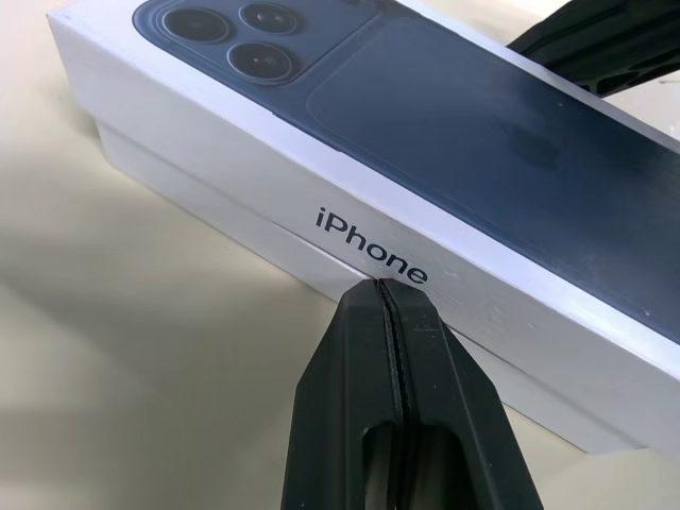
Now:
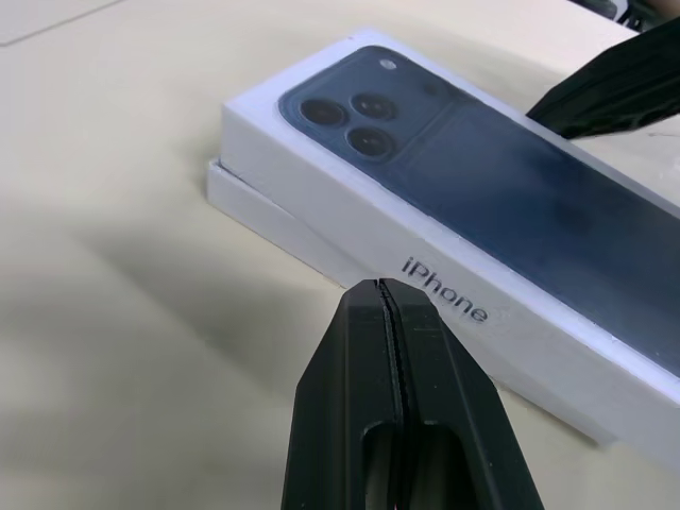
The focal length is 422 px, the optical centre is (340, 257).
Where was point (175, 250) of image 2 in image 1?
[39, 236]
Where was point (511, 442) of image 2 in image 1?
on the gripper
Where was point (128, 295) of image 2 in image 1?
out of view
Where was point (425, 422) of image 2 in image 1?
on the gripper
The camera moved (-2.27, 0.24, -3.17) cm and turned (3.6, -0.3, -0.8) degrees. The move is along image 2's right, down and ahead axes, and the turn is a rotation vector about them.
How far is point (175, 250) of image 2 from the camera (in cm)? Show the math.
In image 1: (39, 236)
Lens distortion: small
With the camera's turn undone = (39, 236) rotated by (-3.6, 0.3, 0.8) degrees = (43, 258)
Shift in x = 43 - 175 = -132 px
Pixels from centre = 43 - 340 = -297 px
Depth = (focal length × move right - pixels from centre × move ahead) / shift = (422 × (-2.27) - (-297) × (-3.17)) / (-132) = (-957.94 - 941.49) / (-132) = -1899.43 / (-132) = 14.4 cm
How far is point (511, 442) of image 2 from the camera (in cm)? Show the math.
In image 1: it moves with the camera, so can't triangulate
Depth by eye ≈ 5.8 cm
